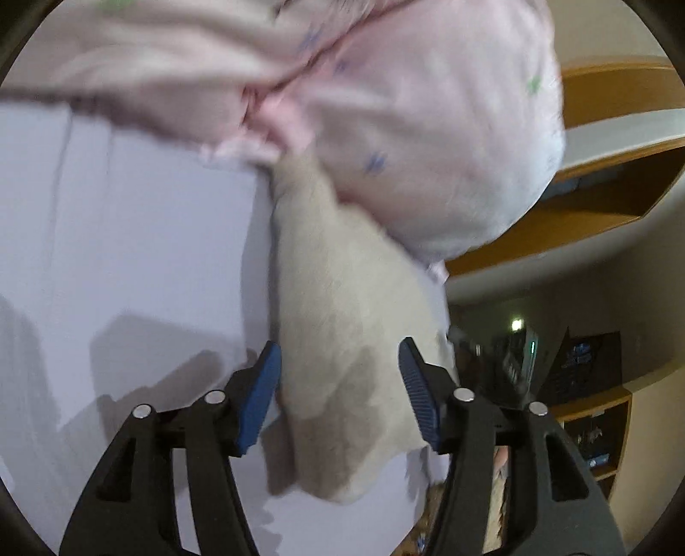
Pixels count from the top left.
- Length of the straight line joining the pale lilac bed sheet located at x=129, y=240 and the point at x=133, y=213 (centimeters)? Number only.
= 1.5
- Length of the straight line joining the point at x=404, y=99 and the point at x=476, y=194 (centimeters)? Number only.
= 14.3
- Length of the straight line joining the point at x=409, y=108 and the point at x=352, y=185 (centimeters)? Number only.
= 8.9
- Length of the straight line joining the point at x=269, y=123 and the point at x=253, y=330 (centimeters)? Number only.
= 14.2
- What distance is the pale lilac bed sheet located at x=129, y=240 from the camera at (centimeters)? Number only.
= 10.0
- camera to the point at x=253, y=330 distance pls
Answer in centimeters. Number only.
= 15.4
